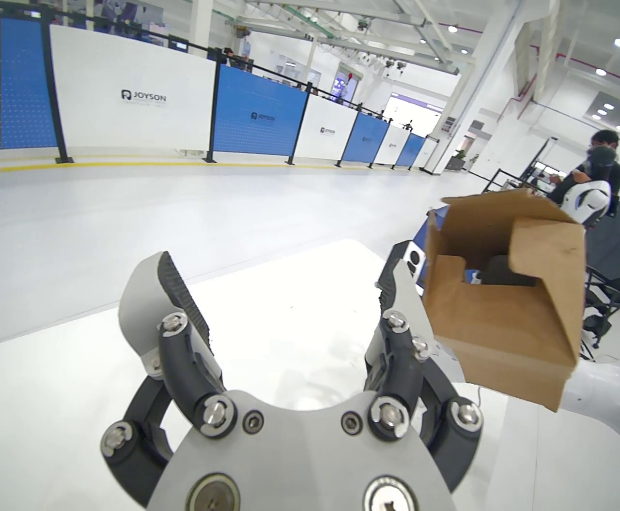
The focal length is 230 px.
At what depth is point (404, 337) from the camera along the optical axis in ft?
0.29

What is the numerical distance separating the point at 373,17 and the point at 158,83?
17.178ft

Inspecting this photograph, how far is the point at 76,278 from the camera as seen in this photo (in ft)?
3.85

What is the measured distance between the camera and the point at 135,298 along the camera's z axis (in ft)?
0.30

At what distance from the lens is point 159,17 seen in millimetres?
3694

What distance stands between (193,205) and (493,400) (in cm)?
224.2

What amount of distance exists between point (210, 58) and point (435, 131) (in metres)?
5.89

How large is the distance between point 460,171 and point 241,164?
683.4 centimetres

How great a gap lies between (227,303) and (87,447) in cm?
28.0

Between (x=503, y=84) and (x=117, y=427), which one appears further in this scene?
(x=503, y=84)

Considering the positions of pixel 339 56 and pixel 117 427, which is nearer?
pixel 117 427

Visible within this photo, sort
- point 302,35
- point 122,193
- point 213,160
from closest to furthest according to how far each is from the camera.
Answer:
1. point 122,193
2. point 213,160
3. point 302,35

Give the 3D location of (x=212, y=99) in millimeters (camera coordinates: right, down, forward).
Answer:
(-1007, -1843, 2551)

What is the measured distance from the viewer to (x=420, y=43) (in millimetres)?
5342

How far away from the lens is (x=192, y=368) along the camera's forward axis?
0.251 feet

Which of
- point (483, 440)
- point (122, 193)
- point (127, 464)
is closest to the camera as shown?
point (127, 464)

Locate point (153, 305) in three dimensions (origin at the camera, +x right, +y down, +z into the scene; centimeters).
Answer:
(-6.0, 1.7, 9.2)

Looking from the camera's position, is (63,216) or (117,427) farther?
(63,216)

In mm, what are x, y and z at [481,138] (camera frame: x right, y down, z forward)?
(5211, -3603, 6401)

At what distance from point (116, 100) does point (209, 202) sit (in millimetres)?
1241

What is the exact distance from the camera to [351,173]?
15.006 ft

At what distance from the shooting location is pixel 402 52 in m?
5.84

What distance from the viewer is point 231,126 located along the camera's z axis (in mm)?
2884
